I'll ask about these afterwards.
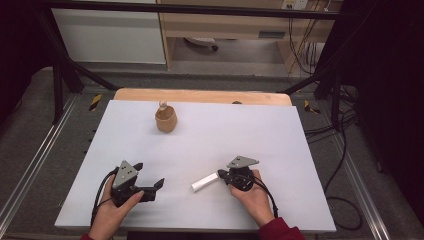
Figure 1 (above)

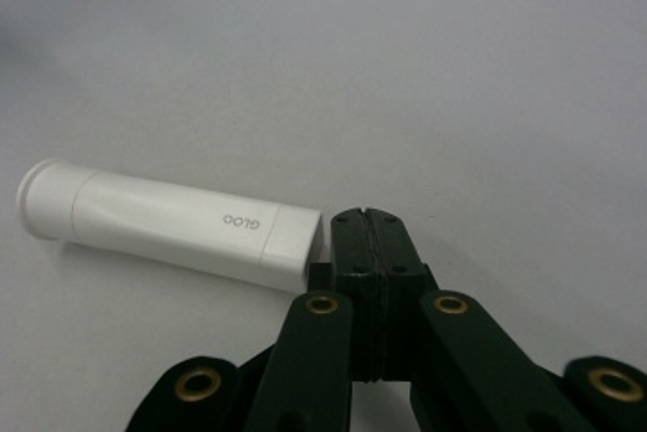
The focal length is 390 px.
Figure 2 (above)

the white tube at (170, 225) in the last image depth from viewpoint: 4.3 in
